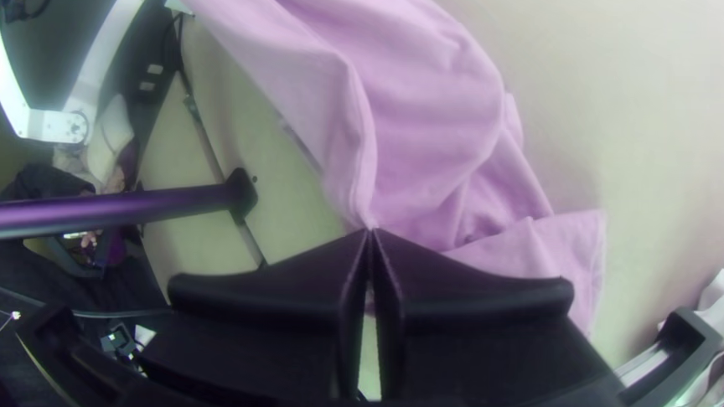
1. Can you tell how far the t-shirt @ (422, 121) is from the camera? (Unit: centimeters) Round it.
It's about 14 cm away.
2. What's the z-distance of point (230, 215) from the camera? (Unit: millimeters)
The camera is 313 mm from point (230, 215).
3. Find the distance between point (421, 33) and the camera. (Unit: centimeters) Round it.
The camera is 14 cm from point (421, 33).
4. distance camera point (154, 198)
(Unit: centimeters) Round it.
I'd say 20 cm.
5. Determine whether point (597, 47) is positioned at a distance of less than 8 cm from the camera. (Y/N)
N
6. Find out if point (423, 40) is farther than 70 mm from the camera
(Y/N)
Y
